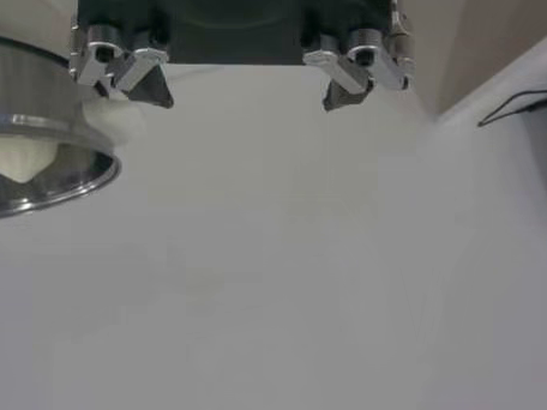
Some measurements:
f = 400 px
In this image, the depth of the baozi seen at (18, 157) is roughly 39.7 cm.
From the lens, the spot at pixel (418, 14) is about 72.0 cm away.
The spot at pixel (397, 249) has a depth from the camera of 65.9 cm.
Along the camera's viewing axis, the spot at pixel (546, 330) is 65.9 cm out.
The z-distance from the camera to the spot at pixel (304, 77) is 69.0 cm.
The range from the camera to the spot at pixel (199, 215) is 64.7 cm.
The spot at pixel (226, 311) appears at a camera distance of 63.1 cm.
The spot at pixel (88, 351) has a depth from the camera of 60.9 cm.
